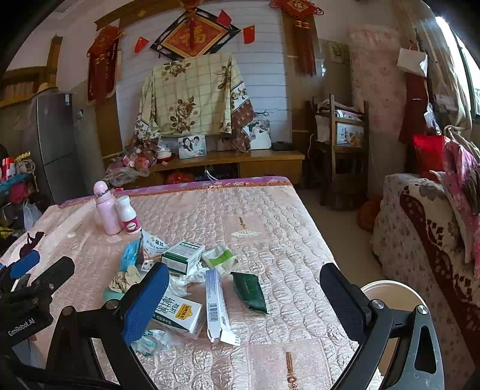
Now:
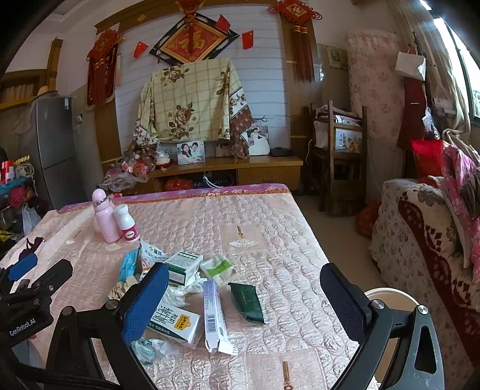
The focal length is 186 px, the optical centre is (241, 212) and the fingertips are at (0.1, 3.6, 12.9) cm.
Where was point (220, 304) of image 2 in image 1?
[222, 293]
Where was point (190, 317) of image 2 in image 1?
[192, 306]
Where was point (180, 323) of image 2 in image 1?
[181, 312]
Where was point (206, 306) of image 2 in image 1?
[209, 295]
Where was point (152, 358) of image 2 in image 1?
[153, 348]
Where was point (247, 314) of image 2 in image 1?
[250, 303]
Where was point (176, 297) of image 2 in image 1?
[177, 287]
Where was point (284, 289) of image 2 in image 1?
[286, 278]
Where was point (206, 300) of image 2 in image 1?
[208, 289]
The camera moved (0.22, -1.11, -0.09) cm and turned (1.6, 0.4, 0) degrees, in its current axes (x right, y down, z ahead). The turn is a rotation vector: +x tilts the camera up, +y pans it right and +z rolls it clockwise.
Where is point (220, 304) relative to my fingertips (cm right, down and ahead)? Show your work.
In image 1: (222, 293)
Lens distortion: small
With the camera's turn undone = (222, 293) rotated by (-1.6, -0.4, 0) degrees = (220, 299)
Disparity in y = 299 - 304 = -5 px, too small to triangulate
Depth by eye ≈ 28.4 cm
Right of the camera ≈ -3.6 cm
Down from the camera ≈ 15.3 cm
Offset = (right, down, depth) - fingertips = (-3.6, 15.3, 28.4) - (0.1, 3.6, 12.9) = (-3.7, 11.7, 15.5) cm
Between the fingers? no
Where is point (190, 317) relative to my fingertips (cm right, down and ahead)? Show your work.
In image 1: (192, 306)
Lens distortion: too large to triangulate
Depth by eye ≈ 22.8 cm
Right of the camera ≈ -7.4 cm
Down from the camera ≈ 15.0 cm
Offset = (right, down, depth) - fingertips = (-7.4, 15.0, 22.8) - (0.1, 3.6, 12.9) = (-7.5, 11.4, 9.9) cm
Between the fingers? no
